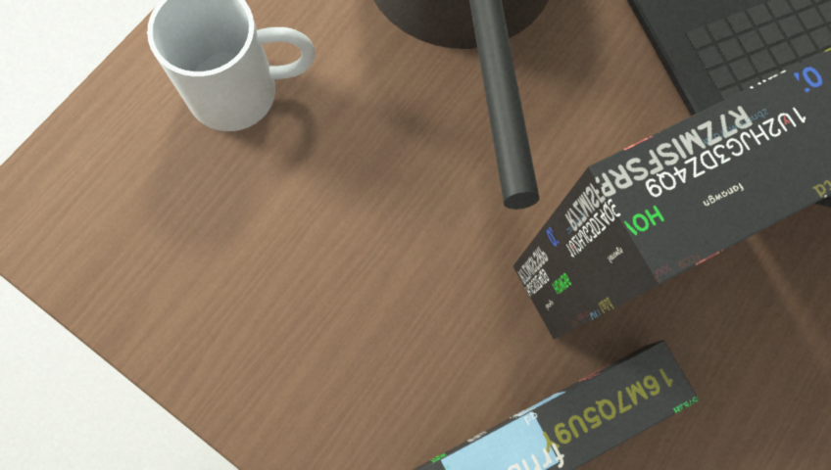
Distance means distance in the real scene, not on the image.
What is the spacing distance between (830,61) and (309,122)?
0.356 metres

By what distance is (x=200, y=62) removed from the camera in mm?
561

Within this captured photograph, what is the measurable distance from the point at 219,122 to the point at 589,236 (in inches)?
12.13

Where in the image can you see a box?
(683, 197)

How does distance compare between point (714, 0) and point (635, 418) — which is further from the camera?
point (714, 0)

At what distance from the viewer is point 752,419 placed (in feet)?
1.666

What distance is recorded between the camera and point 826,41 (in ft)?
1.885

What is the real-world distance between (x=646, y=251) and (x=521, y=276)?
20.8cm

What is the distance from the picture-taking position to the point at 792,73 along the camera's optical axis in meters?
0.340

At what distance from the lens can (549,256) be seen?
438 millimetres

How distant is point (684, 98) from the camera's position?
565 millimetres

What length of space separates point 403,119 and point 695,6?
0.259 meters

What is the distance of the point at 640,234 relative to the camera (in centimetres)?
31.7

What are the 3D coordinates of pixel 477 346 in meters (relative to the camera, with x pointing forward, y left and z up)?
(0.515, -0.045, -0.081)

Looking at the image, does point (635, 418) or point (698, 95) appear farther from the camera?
point (698, 95)

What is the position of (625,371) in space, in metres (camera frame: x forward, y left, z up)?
(0.478, -0.142, -0.092)

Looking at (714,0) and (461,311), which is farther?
(714,0)

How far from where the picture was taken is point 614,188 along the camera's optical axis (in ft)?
1.056
